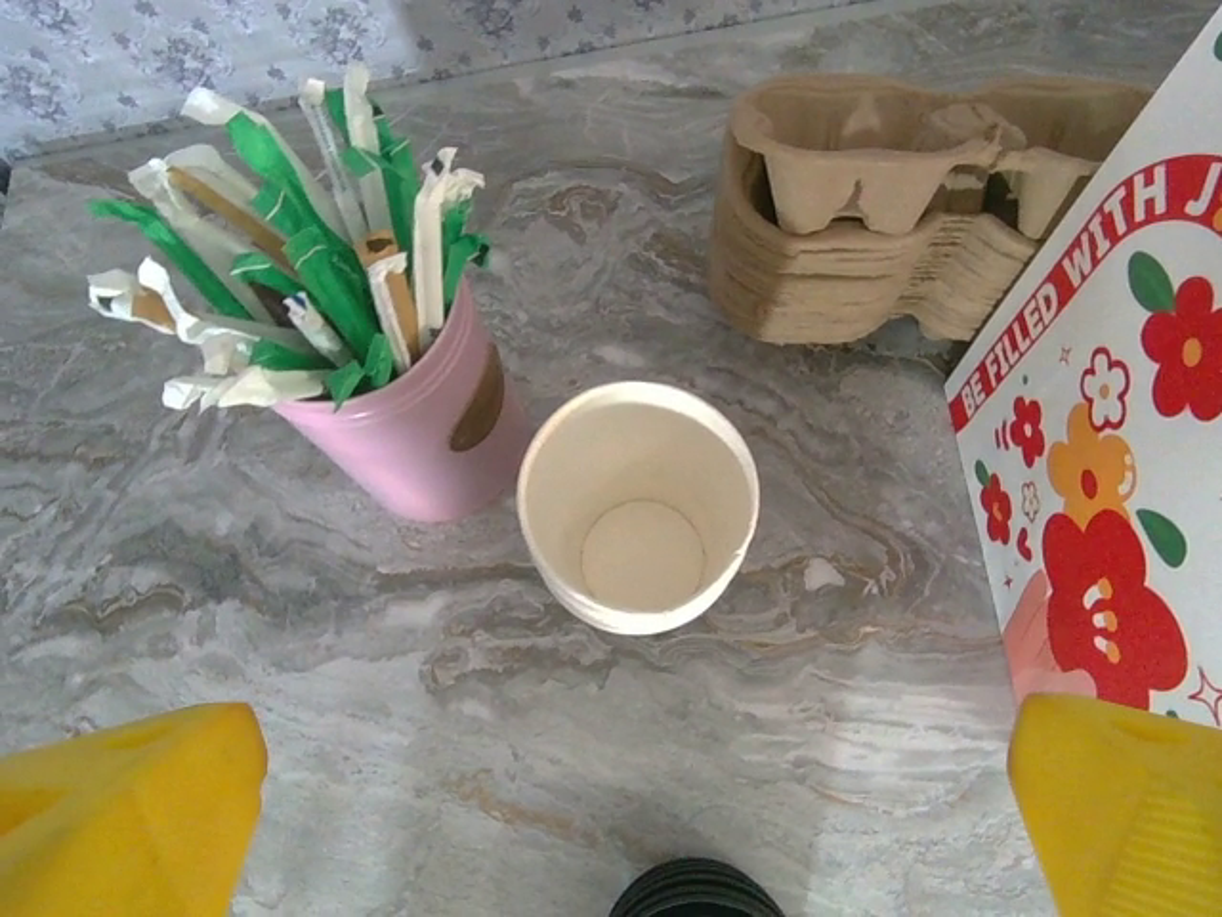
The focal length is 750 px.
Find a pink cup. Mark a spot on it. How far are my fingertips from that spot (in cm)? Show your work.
Where the fingertips would meet: pixel (630, 741), depth ≈ 9.3 cm
Pink cup: pixel (434, 440), depth ≈ 35.0 cm
Ahead = object depth - fingertip depth = 35.0 - 9.3 = 25.7 cm
Right of the fingertips ≈ -8.8 cm
Down from the fingertips ≈ -4.4 cm
Total distance = sqrt(ahead^2 + right^2 + down^2) = sqrt(25.7^2 + (-8.8)^2 + (-4.4)^2) = 27.5 cm
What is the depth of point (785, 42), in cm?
56.0
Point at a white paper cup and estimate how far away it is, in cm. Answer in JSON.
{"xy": [638, 482], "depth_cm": 36.1}
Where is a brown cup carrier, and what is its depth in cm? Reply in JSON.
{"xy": [881, 199], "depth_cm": 32.2}
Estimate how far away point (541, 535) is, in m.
0.285
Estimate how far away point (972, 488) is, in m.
0.419
